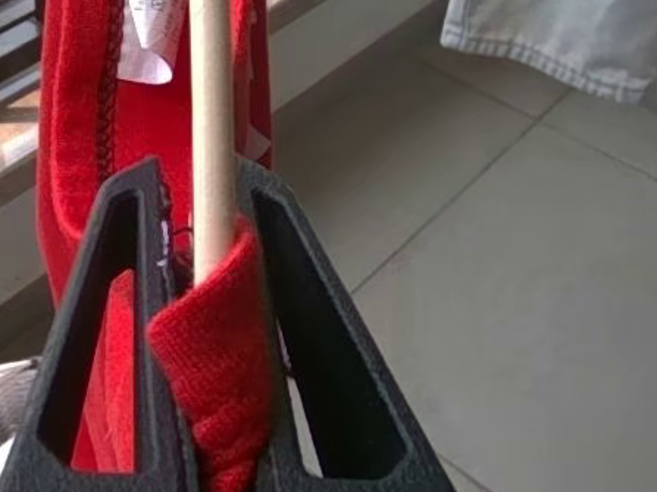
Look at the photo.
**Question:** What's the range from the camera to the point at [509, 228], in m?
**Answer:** 1.106

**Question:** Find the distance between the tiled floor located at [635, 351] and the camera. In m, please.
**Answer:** 1.023

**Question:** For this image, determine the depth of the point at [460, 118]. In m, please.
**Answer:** 1.218

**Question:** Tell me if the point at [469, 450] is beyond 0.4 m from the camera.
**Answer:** Yes

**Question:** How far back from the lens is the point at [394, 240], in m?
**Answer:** 1.060

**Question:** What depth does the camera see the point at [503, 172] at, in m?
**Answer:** 1.165

